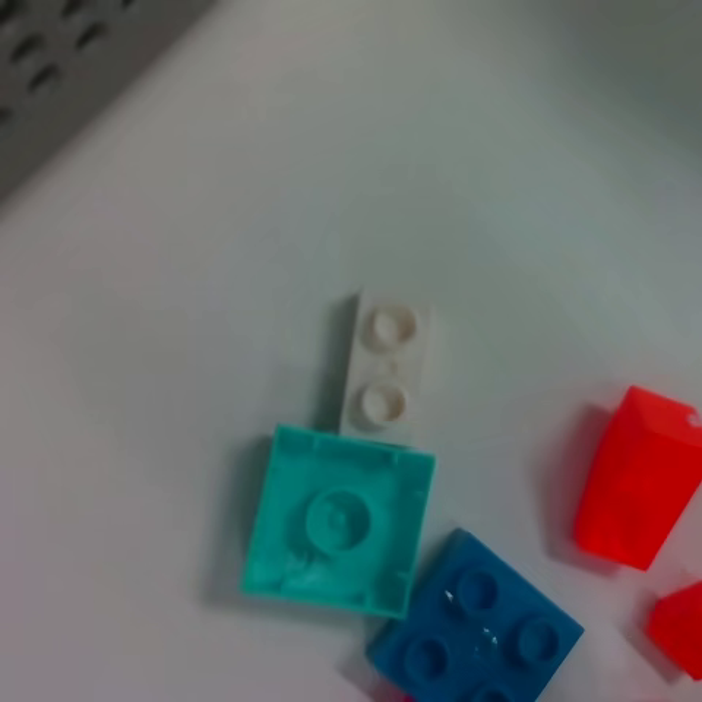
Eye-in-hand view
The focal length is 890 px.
With image x growing to the right, if the target is the blue block at <483, 636> and the gripper is at the red sloped block at <654, 457>, is the error (target x minus gripper x) negative or positive?
=> negative
Tap the blue block at <483, 636> on its right side, camera view. Does the blue block at <483, 636> end up closer or farther, relative to the red sloped block at <654, 457>?
=> farther
